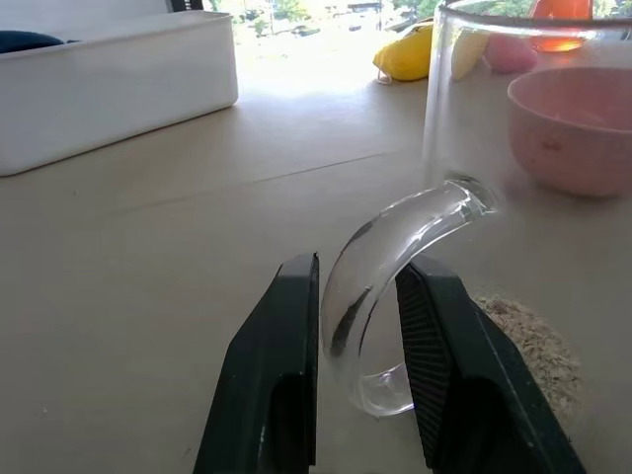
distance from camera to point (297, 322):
2.7 inches
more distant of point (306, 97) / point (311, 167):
point (306, 97)
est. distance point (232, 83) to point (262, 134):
4.1 inches
